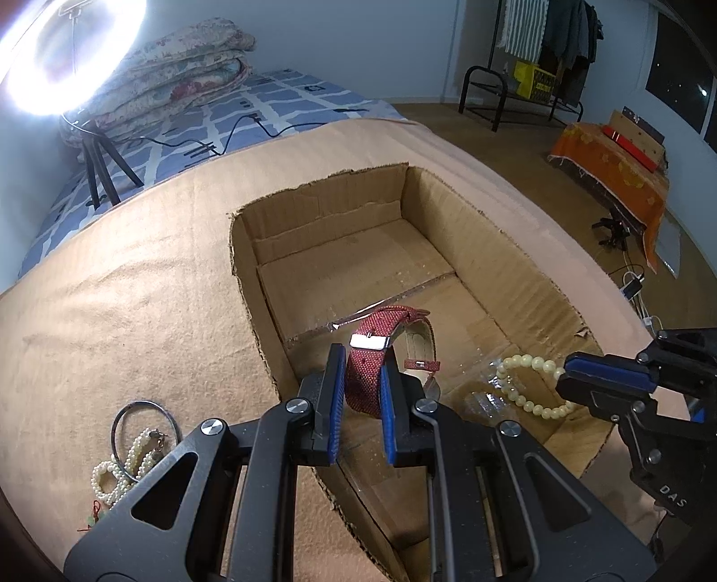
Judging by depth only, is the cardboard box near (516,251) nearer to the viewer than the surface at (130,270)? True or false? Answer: true
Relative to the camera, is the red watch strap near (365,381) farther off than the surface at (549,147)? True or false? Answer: false
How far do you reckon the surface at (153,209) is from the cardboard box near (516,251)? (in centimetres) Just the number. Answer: 41.6
